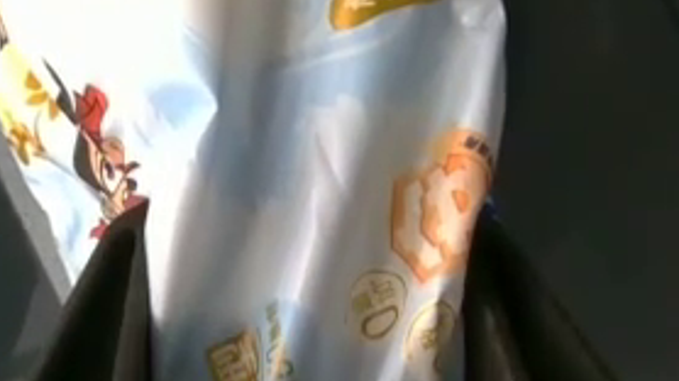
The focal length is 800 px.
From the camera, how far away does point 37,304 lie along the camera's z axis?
0.190 meters

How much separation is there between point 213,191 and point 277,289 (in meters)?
0.017

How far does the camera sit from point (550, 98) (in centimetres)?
24.2

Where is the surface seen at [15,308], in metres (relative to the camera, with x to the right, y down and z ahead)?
(-0.079, 0.029, 0.189)

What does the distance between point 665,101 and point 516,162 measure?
49 mm

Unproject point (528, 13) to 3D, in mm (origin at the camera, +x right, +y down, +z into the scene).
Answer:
(52, -50, 244)

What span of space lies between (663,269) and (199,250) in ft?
0.563

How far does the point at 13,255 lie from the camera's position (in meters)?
0.190

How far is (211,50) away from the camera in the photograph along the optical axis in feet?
0.360

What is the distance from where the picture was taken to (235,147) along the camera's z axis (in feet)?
0.381

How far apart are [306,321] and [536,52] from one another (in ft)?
0.499

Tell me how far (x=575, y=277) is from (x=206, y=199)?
0.490 feet

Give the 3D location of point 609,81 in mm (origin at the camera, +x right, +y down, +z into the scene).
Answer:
(75, -30, 246)

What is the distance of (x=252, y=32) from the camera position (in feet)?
0.367

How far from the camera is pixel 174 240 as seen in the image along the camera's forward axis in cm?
11.1

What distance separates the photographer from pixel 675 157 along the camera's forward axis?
0.249 metres

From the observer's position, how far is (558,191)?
9.36 inches
